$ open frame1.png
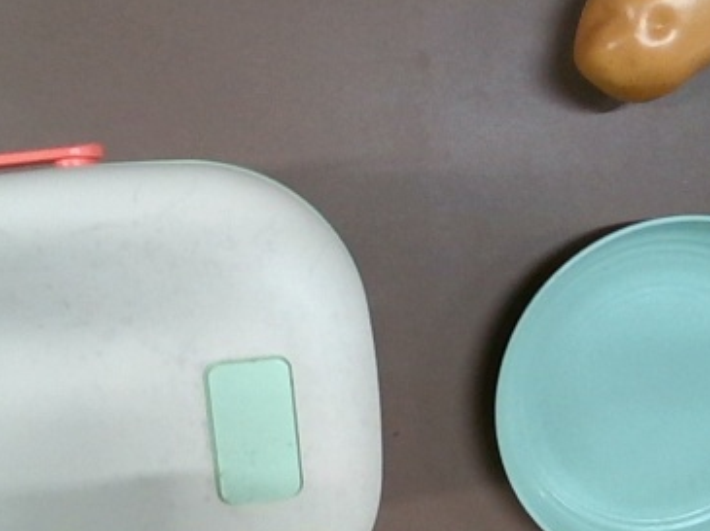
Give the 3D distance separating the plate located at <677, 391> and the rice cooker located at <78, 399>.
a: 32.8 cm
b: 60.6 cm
a
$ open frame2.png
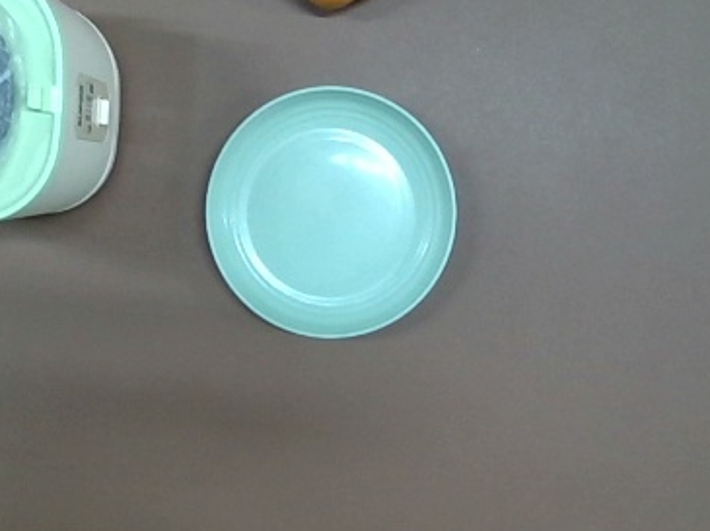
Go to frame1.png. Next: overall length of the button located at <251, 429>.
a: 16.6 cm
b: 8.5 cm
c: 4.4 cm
c
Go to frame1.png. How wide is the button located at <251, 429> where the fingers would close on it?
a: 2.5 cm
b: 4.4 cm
a
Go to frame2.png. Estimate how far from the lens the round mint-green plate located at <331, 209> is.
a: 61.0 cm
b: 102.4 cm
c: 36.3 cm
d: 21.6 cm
a
